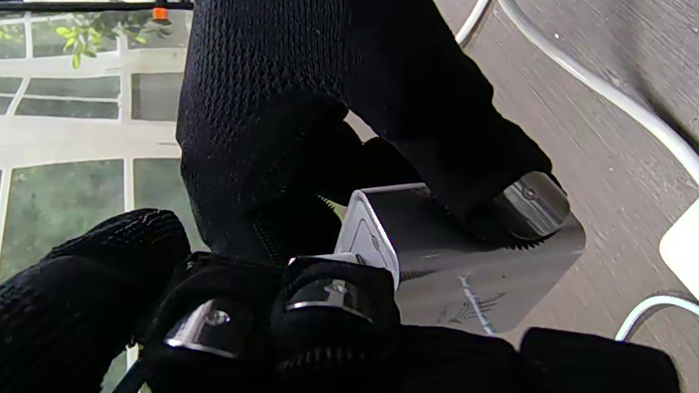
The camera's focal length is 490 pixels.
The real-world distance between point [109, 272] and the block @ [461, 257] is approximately 2.8 in.
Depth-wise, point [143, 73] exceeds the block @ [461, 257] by 26.2 in.
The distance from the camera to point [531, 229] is 4.0 in.
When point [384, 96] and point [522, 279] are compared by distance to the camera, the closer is point [384, 96].
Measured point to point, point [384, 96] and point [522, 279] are 2.3 in apart.
